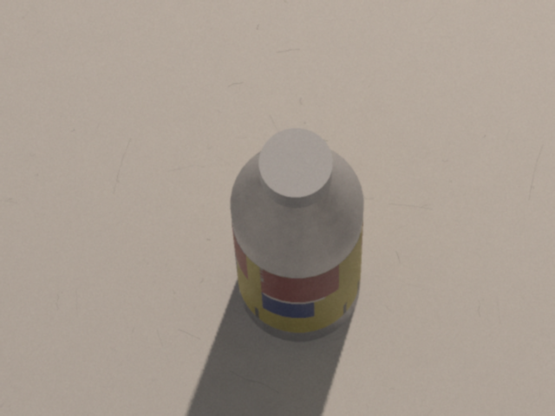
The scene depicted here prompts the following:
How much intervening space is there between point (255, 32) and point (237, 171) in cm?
7.2

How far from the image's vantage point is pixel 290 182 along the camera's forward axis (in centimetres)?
99.7

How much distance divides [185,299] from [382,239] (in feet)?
0.318

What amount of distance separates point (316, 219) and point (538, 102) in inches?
7.93

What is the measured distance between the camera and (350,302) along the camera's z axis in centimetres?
112.7

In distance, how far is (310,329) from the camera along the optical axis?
44.31 inches

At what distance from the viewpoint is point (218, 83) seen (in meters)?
1.186

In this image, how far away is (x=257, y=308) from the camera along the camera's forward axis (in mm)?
1116

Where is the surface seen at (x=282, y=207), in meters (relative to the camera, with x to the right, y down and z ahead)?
(0.002, 0.000, 1.014)

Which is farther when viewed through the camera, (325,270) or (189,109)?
(189,109)

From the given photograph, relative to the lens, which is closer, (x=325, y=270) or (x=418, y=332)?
(x=325, y=270)

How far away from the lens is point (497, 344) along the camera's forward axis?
1.140 meters

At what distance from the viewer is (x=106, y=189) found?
1169 mm

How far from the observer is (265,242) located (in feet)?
3.384

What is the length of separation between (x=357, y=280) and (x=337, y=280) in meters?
0.043

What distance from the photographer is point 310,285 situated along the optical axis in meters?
1.063

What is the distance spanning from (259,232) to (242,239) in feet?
0.043

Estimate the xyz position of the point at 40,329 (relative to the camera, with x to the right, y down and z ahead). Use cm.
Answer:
(-11.0, 5.7, 114.6)

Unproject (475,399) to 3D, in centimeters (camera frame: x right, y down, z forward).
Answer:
(9.1, 8.8, 113.2)

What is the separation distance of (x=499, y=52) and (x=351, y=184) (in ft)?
0.592
